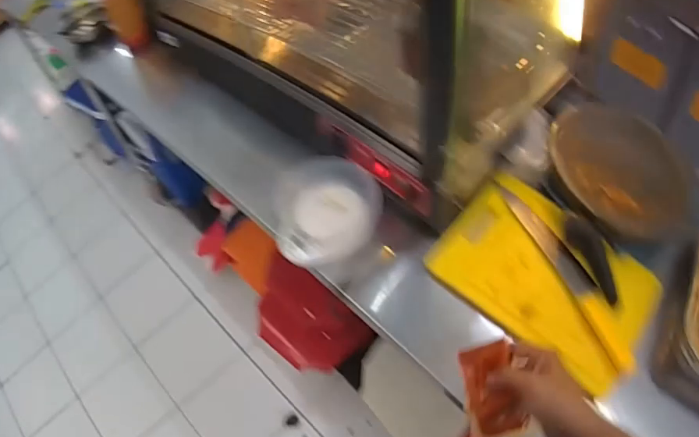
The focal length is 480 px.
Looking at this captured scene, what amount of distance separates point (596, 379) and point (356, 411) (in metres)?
0.99

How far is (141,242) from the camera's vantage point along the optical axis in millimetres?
1823

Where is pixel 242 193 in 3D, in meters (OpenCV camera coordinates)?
(-0.194, -0.048, 0.863)

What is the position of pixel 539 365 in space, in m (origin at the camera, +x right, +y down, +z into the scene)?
(0.198, 0.139, 0.443)

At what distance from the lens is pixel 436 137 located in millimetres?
619

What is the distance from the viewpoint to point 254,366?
151.1 centimetres

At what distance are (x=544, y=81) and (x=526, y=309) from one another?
39.5 cm

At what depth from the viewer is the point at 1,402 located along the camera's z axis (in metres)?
1.42

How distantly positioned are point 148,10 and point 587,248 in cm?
116.7

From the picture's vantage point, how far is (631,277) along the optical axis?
0.68m

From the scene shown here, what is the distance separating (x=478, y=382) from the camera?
0.47 m

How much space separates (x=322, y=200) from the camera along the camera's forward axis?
792 mm

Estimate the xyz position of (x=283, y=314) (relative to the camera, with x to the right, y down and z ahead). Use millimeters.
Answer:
(-173, 254, 1245)

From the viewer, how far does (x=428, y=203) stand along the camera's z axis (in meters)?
0.73

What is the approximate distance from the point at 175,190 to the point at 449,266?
49.81 inches

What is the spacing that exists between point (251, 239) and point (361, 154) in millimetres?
693

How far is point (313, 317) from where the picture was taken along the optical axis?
1.19 meters
